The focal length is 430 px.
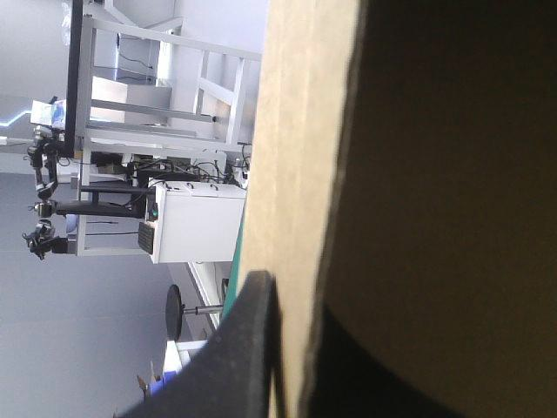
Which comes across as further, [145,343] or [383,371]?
[145,343]

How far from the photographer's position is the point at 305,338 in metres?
0.082

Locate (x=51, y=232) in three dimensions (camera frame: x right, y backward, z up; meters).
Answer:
(-1.505, -2.924, -0.305)

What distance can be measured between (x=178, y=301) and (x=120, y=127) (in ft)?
3.958

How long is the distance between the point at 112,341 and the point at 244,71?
2192 millimetres

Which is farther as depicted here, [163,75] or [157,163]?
[163,75]

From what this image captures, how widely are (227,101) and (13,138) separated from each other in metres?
2.244

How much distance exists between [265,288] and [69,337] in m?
3.554

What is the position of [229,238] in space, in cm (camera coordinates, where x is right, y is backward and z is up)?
(-27.9, -259.6, -30.5)

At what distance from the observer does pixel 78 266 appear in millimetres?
3850

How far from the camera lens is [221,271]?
10.950 ft

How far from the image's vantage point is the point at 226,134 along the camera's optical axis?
126.71 inches

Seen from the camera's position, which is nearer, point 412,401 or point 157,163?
point 412,401

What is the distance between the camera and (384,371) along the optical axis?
0.070 metres

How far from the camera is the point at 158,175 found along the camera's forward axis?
9.585ft

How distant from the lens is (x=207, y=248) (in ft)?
8.348

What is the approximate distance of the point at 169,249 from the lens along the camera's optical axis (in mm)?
2446

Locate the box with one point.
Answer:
(417, 175)
